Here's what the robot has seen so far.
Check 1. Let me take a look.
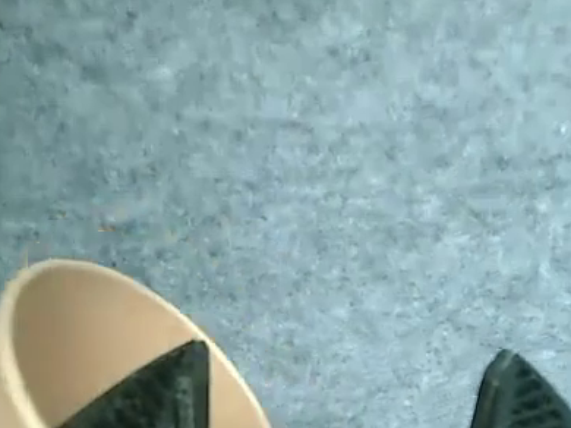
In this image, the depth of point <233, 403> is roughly 17.8 cm.
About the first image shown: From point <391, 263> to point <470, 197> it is 2.7 cm.
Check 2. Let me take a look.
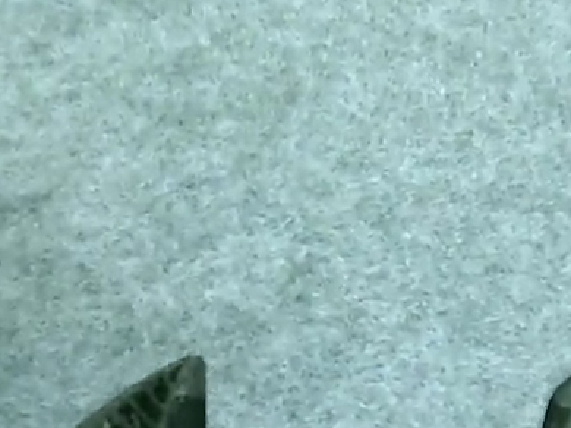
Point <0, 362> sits 15.0 cm from the camera.
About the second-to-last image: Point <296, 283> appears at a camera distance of 17.8 cm.
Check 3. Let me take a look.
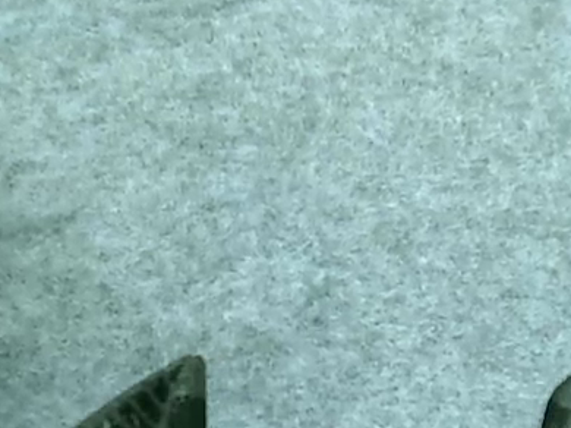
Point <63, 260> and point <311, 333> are 6.5 cm apart.
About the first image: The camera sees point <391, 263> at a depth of 17.8 cm.
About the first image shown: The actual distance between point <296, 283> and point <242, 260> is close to 1.6 cm.
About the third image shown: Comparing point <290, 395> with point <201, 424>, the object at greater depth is point <290, 395>.
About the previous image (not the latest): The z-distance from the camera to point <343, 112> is 18.4 cm.
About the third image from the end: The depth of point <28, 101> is 17.1 cm.
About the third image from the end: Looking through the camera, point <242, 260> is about 17.7 cm away.
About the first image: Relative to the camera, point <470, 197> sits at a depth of 17.6 cm.
